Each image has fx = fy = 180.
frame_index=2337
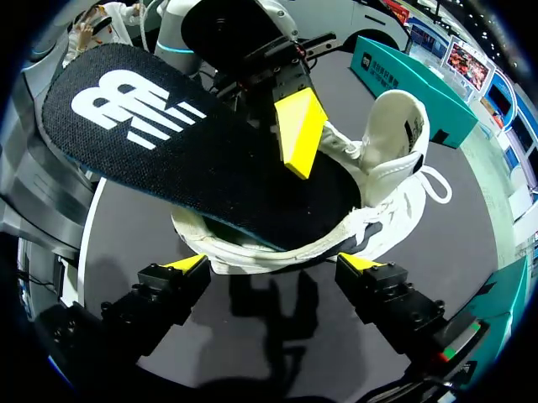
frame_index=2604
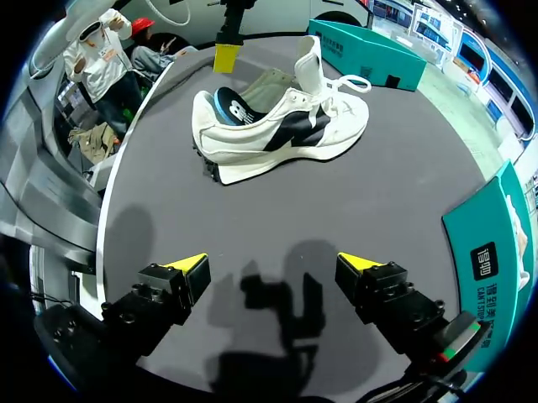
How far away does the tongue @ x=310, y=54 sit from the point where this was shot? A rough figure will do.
The camera's distance to the tongue @ x=310, y=54 comes out to 14cm.

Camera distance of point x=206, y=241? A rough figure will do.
Relative to the camera, point x=206, y=241 sits at a depth of 22cm.

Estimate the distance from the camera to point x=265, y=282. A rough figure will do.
The distance between the lens and point x=265, y=282 is 19cm.

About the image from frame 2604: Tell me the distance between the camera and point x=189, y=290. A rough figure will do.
Point x=189, y=290 appears at a camera distance of 8cm.

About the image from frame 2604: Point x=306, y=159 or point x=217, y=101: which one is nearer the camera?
Comparing point x=306, y=159 and point x=217, y=101, the smaller distance from the camera belongs to point x=217, y=101.

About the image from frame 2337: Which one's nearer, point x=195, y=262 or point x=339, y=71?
Comparing point x=195, y=262 and point x=339, y=71, the smaller distance from the camera belongs to point x=195, y=262.

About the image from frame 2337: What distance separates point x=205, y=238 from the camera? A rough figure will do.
The camera is separated from point x=205, y=238 by 11cm.

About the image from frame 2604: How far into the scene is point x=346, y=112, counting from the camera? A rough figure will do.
The distance between the lens and point x=346, y=112 is 23cm.

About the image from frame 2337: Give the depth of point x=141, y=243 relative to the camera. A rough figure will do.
Looking through the camera, point x=141, y=243 is about 19cm away.

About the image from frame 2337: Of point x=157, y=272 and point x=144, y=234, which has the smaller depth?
Weighing point x=157, y=272 against point x=144, y=234 for camera distance, the nearer is point x=157, y=272.

